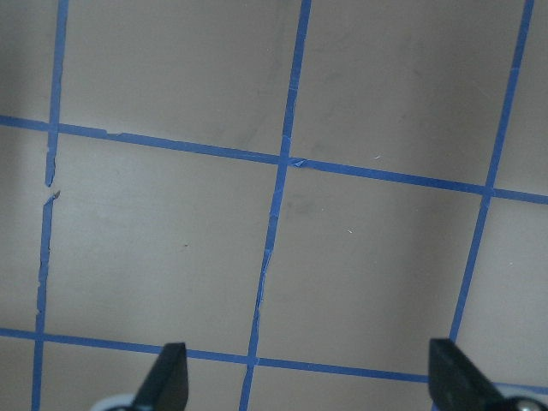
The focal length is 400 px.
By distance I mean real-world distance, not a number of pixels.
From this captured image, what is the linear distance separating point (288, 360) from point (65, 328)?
0.261 metres

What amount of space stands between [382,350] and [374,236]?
14.3 centimetres

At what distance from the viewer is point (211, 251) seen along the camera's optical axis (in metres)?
0.447

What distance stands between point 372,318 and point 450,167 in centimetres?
19.6

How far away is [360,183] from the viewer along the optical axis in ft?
1.455

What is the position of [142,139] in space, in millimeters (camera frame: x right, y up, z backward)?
(-140, 72, -421)

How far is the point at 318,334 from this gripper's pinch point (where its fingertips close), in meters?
0.328

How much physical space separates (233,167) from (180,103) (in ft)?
0.284

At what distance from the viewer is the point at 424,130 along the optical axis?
0.437 metres

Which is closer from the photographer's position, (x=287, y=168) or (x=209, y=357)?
(x=287, y=168)

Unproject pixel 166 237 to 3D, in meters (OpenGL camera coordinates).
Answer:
(-0.120, -0.034, -0.441)

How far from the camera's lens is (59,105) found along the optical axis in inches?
16.16

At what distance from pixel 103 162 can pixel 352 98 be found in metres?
0.275

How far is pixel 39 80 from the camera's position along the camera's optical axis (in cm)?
40.5

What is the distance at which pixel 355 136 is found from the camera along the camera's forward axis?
17.08 inches

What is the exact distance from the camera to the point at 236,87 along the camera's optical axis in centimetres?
41.8

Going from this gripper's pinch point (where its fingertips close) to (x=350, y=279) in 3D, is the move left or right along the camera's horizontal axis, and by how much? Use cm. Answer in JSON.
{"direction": "right", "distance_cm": 7.5}

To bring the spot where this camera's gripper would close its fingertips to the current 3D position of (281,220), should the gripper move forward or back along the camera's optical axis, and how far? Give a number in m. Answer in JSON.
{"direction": "forward", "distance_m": 0.285}

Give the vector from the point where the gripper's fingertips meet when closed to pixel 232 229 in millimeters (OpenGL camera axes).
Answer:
(-60, 32, -284)

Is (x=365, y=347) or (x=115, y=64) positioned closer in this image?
(x=115, y=64)

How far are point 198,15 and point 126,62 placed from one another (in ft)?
0.287

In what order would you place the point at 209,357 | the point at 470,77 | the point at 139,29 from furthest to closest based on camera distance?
1. the point at 209,357
2. the point at 470,77
3. the point at 139,29

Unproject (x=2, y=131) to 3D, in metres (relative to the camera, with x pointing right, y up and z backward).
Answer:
(-0.284, 0.078, -0.412)

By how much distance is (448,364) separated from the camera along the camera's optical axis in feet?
0.424

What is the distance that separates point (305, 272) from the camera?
1.502 ft

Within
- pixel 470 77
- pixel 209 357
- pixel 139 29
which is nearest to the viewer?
pixel 139 29

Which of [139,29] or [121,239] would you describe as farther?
[121,239]
